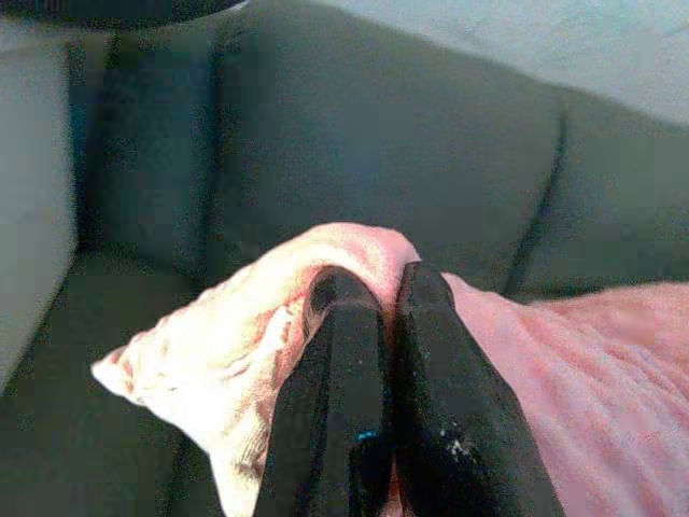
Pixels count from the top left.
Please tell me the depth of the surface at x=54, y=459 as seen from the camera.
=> 33 centimetres
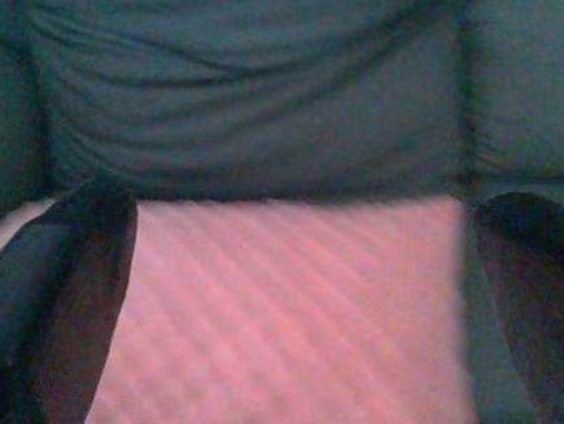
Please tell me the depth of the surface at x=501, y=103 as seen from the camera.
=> 53 centimetres
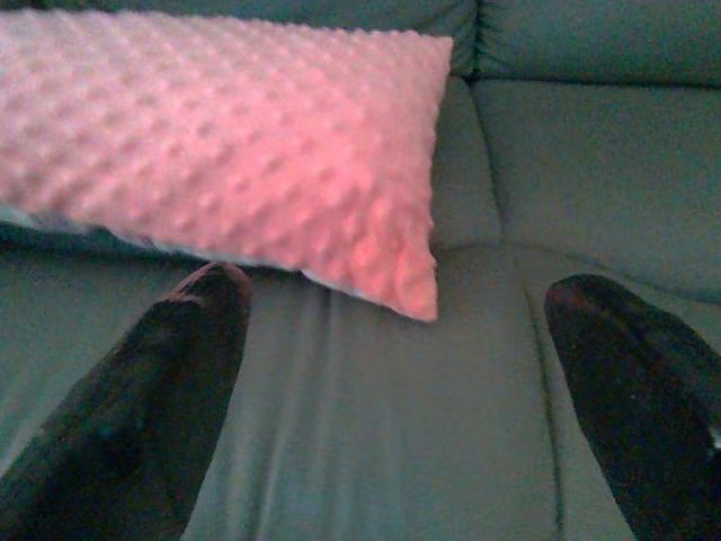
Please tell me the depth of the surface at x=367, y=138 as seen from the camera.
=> 24 centimetres
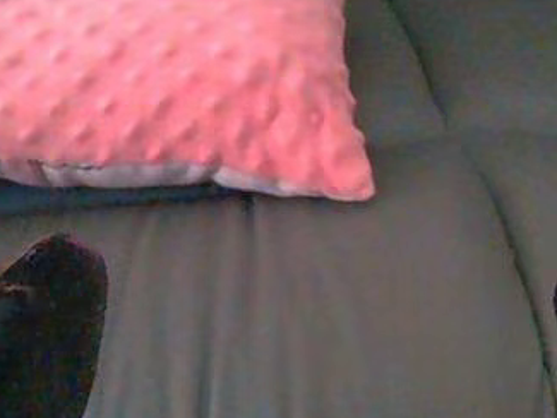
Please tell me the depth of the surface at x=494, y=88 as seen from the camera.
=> 46 centimetres
